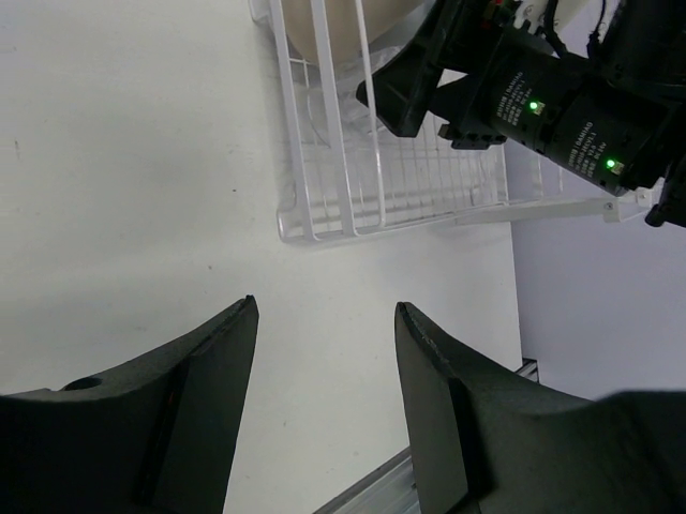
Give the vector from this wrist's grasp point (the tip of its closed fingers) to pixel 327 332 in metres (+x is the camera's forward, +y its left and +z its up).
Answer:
(0.321, 0.010, -0.064)

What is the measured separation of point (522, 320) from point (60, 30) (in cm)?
83.6

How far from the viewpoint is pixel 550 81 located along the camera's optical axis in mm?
249

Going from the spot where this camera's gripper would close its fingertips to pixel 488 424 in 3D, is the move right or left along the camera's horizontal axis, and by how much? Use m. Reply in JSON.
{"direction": "right", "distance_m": 0.026}

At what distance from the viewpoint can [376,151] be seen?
0.342 metres

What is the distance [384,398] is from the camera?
533 millimetres

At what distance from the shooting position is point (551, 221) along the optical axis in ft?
2.533

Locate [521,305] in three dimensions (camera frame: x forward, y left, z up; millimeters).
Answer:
(838, -361, -92)

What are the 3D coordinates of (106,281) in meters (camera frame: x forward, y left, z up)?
(0.320, 0.180, -0.016)

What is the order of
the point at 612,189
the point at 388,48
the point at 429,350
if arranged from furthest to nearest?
the point at 388,48 > the point at 612,189 > the point at 429,350

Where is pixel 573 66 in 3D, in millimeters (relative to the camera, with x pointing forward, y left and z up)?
(245, -137, 114)

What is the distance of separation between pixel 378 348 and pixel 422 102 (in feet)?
1.078

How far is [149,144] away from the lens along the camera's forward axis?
13.53 inches

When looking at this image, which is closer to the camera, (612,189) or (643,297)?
(612,189)

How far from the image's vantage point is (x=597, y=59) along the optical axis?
21.8cm

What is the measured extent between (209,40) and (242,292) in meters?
0.235

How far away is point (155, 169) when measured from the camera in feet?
1.139

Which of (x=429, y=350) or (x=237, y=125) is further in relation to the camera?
(x=237, y=125)

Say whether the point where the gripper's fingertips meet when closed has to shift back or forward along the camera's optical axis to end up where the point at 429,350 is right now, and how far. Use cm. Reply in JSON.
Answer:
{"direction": "back", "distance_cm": 5.2}

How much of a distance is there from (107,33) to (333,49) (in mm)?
181

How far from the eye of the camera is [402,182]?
56.7cm

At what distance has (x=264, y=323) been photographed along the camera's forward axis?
415 millimetres

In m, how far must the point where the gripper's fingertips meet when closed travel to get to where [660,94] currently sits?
0.199

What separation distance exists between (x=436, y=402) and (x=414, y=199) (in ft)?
1.696

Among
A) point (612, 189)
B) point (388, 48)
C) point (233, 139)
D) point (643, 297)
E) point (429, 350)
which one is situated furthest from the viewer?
point (643, 297)

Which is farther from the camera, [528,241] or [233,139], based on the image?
[528,241]

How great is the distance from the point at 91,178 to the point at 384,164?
0.334 meters
